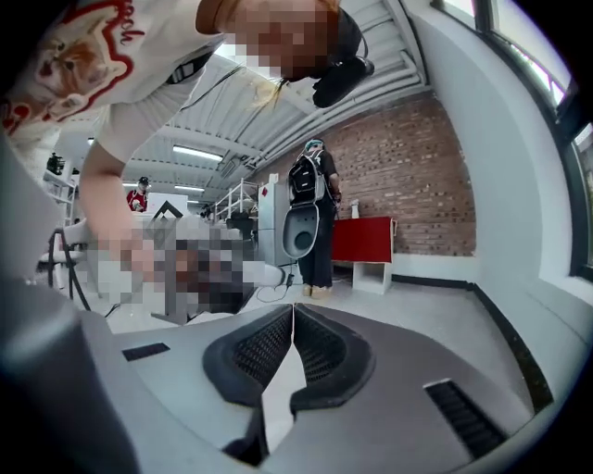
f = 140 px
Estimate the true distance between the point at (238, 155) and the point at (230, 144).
Approximately 0.65 m

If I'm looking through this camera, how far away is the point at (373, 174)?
Approximately 1.70 m

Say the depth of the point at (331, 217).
Approximately 1.19 m

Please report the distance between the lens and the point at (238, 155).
Approximately 3.60 m

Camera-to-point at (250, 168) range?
Approximately 3.83 m

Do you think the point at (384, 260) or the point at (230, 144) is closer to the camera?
The point at (384, 260)

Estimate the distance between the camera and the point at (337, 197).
Approximately 1.20 m

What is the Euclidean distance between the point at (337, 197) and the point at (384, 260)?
Approximately 0.69 m

